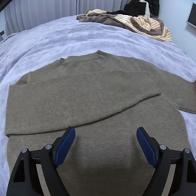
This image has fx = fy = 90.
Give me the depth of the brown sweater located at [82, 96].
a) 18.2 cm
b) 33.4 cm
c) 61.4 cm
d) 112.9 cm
a)

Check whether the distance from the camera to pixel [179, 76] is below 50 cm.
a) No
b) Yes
b)

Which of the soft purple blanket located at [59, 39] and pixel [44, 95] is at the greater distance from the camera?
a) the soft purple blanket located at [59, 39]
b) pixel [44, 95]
a)

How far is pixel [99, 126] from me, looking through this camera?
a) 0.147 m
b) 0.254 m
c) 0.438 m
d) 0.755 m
a)

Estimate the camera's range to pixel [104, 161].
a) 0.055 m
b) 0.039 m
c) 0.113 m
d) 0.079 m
c)

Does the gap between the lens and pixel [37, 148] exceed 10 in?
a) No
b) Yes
a)

